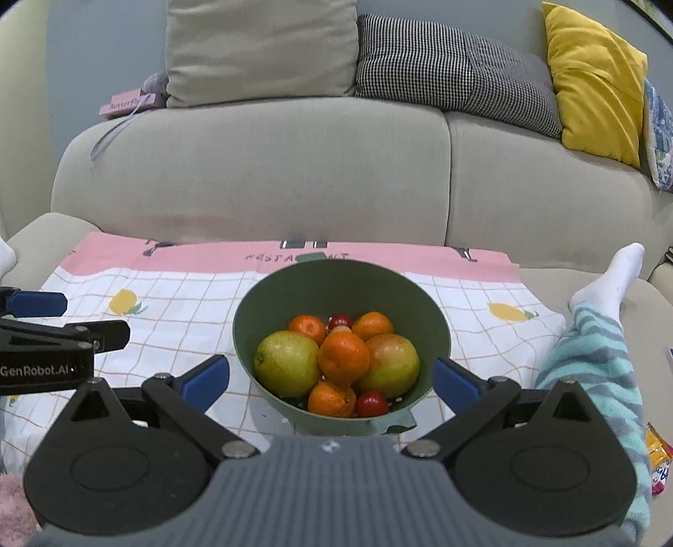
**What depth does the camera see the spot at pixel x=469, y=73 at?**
48.9 centimeters

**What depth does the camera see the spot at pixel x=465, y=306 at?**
43.3 centimeters

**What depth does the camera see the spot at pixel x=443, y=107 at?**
55.4 centimeters

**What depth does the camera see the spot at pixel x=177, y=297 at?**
42.0 centimeters

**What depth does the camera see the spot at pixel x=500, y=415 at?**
6.9 centimeters

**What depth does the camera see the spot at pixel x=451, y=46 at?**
48.8 centimeters

